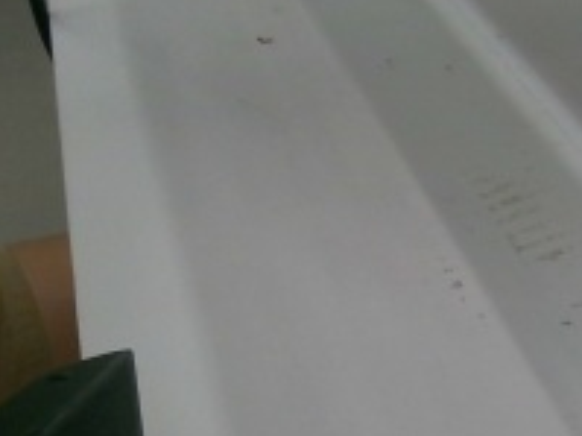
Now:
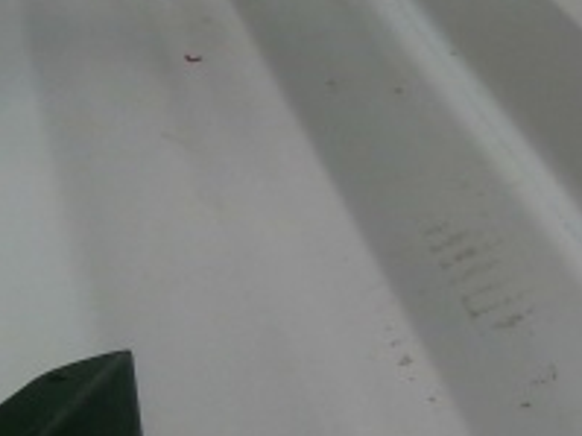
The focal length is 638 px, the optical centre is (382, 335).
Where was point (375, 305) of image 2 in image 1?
[430, 241]
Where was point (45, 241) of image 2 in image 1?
[139, 186]
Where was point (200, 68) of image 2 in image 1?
[271, 48]
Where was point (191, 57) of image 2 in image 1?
[263, 38]
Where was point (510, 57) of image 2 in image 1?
[550, 43]
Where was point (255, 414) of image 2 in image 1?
[325, 323]
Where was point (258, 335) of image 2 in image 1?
[326, 262]
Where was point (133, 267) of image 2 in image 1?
[215, 207]
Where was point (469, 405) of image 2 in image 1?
[515, 321]
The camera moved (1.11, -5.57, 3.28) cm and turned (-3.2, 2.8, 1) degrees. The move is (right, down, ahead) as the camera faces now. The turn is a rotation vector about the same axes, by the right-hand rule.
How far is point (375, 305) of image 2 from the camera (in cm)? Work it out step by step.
Match in image 1: (430, 241)
Lens distortion: small
Corrected for the turn = (430, 241) rotated by (3.2, -2.8, -1) degrees = (397, 204)
Parallax in y = 204 - 305 = -101 px
Pixels from centre = 204 - 335 = -131 px
Depth = (focal length * move down - pixels from centre * move ahead) / parallax = (638 * (-5.57) - (-131) * 3.28) / (-101) = (-3553.66 - (-429.68)) / (-101) = -3123.98 / (-101) = 30.9 cm
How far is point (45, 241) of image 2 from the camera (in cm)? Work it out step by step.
Match in image 1: (139, 186)
Lens distortion: small
Corrected for the turn = (139, 186) rotated by (3.2, -2.8, -1) degrees = (96, 149)
Parallax in y = 149 - 241 = -92 px
Pixels from centre = 149 - 335 = -186 px
Depth = (focal length * move down - pixels from centre * move ahead) / parallax = (638 * (-5.57) - (-186) * 3.28) / (-92) = (-3553.66 - (-610.08)) / (-92) = -2943.58 / (-92) = 32.0 cm
